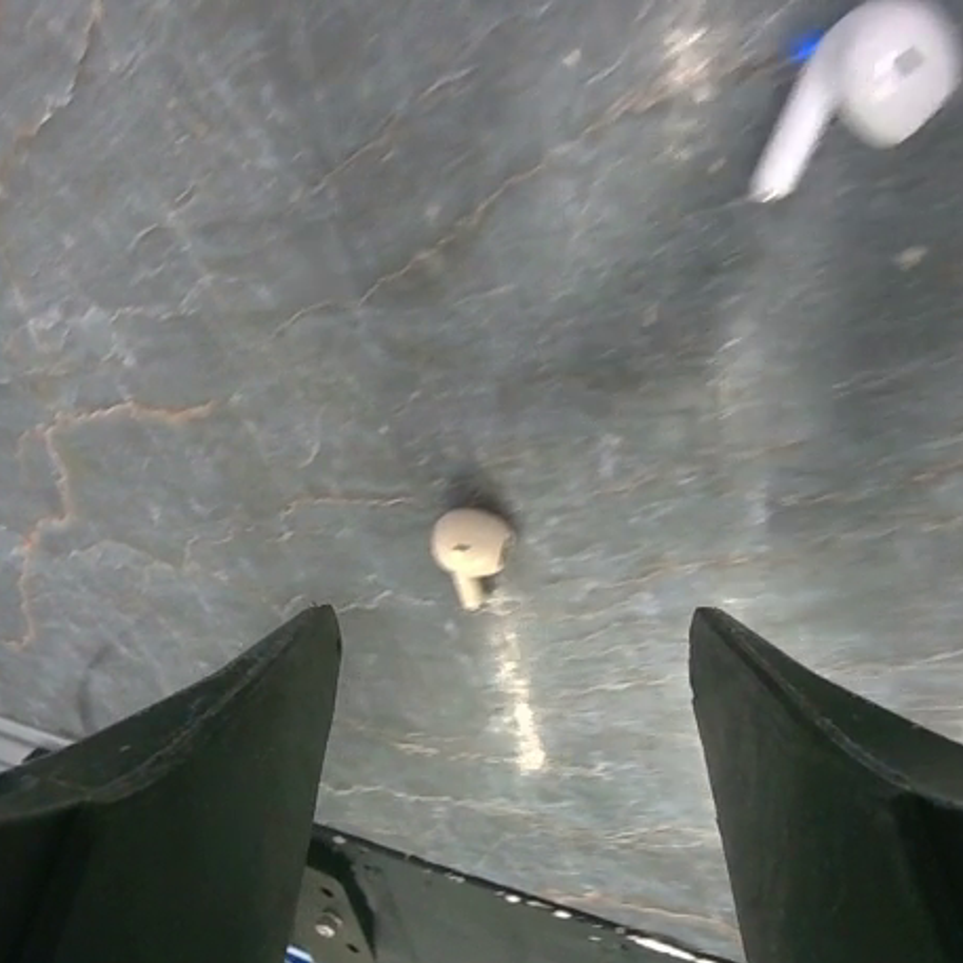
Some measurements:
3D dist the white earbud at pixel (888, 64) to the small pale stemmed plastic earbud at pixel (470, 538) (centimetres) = 12.0
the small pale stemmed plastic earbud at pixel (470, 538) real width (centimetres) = 1.7
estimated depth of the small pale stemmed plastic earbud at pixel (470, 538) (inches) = 7.4
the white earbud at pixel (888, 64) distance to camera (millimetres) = 107
